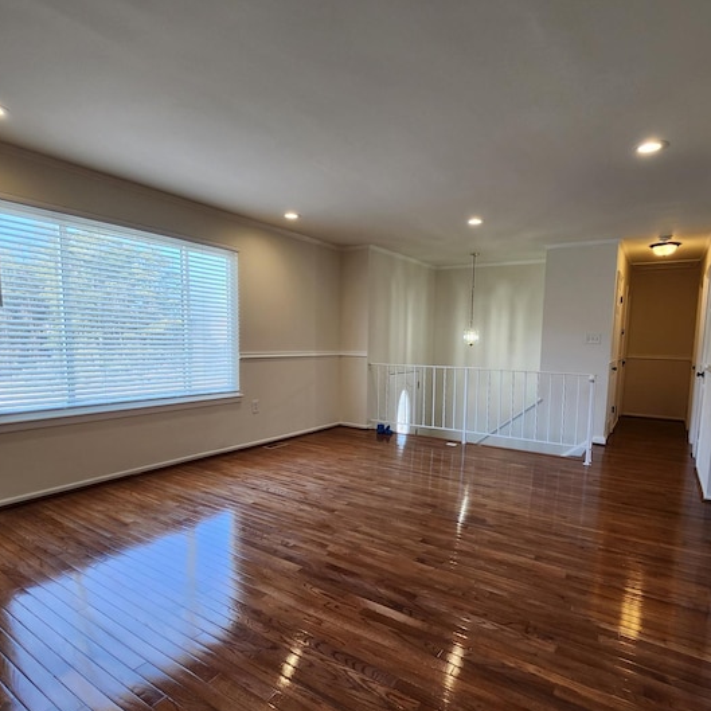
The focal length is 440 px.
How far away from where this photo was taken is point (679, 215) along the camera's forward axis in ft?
13.7

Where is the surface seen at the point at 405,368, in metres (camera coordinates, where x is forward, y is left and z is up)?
(6.73, -0.77, -0.23)

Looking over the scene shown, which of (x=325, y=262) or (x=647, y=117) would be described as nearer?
(x=647, y=117)

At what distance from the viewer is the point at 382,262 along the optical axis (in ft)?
20.4

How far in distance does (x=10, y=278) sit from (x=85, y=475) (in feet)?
5.04

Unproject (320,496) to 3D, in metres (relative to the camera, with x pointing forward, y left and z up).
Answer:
(3.36, 0.27, -1.11)

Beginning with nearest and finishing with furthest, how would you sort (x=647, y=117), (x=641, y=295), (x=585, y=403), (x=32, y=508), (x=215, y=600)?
(x=215, y=600) < (x=647, y=117) < (x=32, y=508) < (x=585, y=403) < (x=641, y=295)

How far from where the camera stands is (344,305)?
613 cm

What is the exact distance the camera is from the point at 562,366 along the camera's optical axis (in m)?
5.40

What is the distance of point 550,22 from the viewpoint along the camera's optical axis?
178cm

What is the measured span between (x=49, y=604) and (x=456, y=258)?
6.50 meters

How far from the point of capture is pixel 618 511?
10.1 feet

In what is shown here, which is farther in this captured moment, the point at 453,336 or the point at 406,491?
the point at 453,336

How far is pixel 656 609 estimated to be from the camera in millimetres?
1917

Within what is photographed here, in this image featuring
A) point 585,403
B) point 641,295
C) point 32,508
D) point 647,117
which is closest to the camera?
point 647,117

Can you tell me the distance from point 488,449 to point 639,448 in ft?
5.93

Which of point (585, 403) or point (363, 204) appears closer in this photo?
point (363, 204)

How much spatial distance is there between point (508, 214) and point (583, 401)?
2498 millimetres

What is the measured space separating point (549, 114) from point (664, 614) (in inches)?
101

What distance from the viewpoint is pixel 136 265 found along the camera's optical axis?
12.6ft

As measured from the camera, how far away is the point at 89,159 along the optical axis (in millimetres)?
3292

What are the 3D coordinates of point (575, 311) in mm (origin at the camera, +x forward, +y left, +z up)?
(5293, -2678, 520)

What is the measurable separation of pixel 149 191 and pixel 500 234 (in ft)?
12.3
